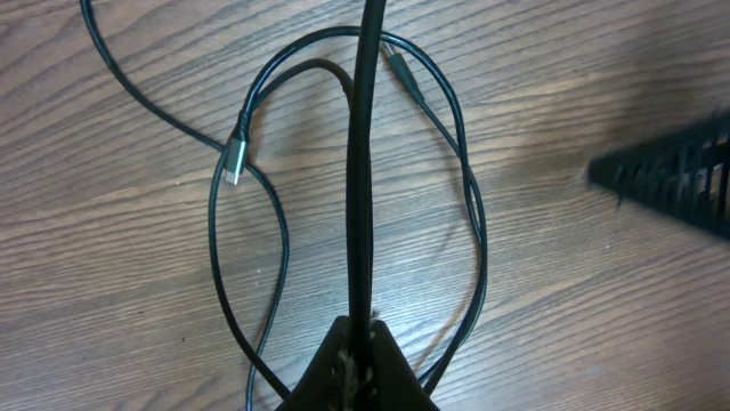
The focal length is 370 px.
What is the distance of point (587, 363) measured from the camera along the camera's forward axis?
0.335m

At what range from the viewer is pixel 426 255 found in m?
0.297

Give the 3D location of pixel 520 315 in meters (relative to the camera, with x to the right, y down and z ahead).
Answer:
(0.133, 0.094, 0.318)

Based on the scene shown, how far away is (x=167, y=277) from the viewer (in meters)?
0.282

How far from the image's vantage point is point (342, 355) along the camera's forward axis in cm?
7.2

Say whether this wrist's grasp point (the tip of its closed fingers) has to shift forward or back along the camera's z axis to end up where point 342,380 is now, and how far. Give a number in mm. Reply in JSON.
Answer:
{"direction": "back", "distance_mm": 30}

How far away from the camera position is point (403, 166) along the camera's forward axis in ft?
0.915

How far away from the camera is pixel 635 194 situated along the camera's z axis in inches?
7.00

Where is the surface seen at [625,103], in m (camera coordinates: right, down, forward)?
(0.200, -0.080, 0.283)

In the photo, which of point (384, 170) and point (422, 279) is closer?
point (384, 170)

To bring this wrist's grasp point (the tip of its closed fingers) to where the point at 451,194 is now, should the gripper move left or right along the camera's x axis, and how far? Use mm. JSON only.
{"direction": "right", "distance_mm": 66}

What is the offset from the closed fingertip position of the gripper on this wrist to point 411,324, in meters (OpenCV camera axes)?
(0.038, 0.065, 0.215)

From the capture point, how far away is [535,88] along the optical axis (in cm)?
27.4

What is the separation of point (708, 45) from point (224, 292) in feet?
1.367

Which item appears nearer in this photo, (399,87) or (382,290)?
(399,87)

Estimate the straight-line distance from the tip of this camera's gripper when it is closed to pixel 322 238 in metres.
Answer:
0.194

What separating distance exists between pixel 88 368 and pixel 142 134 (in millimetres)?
194

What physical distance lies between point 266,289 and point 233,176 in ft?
0.301

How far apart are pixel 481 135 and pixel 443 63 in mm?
60

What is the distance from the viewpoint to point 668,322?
0.333 metres

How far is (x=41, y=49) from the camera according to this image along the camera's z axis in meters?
0.240

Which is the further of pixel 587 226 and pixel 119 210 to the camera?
pixel 587 226

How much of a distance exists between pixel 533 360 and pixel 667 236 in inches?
6.16

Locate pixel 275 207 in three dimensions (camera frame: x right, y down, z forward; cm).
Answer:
(-6.8, 0.1, 27.6)

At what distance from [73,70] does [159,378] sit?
0.786 ft
